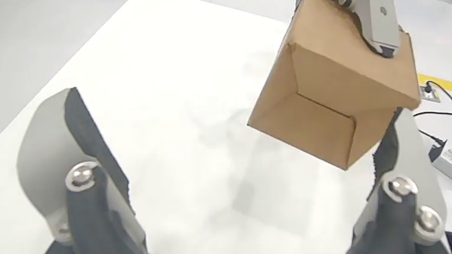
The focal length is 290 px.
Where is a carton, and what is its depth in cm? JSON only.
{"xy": [336, 86], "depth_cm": 16.3}
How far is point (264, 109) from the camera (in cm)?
19.7
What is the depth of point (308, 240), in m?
0.332
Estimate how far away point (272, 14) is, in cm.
195.9
